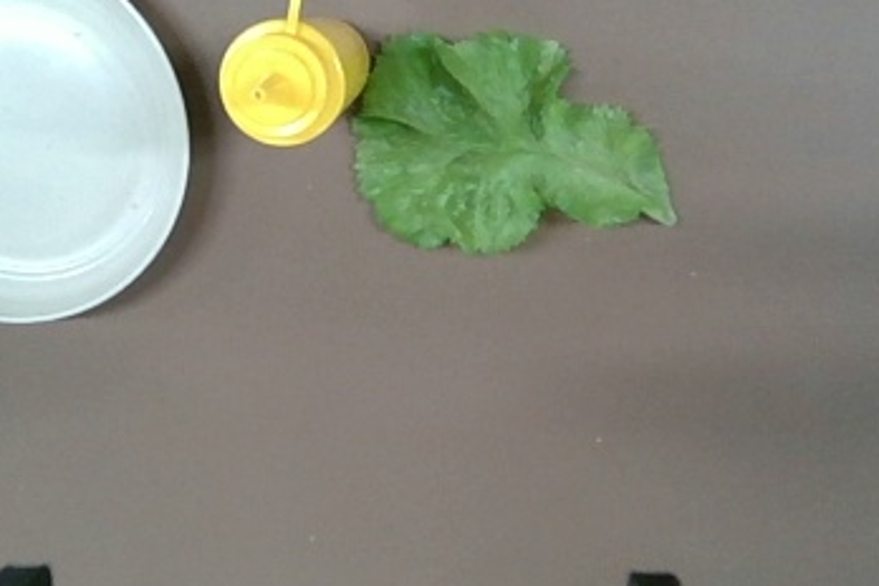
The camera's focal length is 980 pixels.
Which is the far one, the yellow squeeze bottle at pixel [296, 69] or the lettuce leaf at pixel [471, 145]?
My answer is the lettuce leaf.

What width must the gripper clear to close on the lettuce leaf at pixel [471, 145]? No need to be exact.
Maybe 10 centimeters.

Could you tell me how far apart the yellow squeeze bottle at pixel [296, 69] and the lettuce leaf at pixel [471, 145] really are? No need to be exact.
That's roughly 16 centimeters.

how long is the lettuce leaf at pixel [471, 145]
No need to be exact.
About 15 centimeters, I think.

